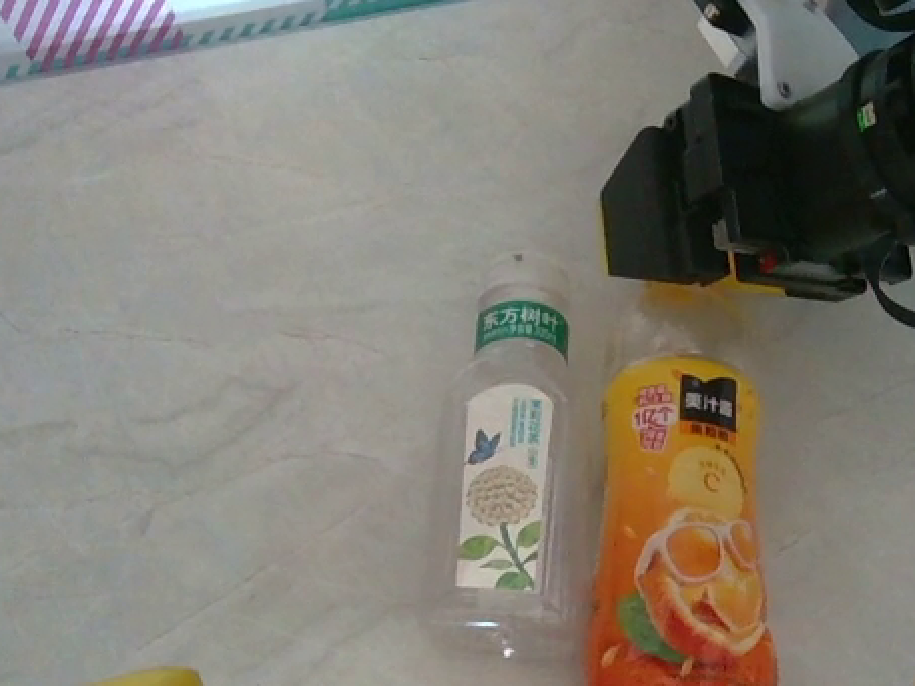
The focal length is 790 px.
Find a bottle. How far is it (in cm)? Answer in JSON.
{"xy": [504, 600], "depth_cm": 25.8}
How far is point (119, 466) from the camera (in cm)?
33.6
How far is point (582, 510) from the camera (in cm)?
33.0
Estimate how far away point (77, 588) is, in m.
0.313
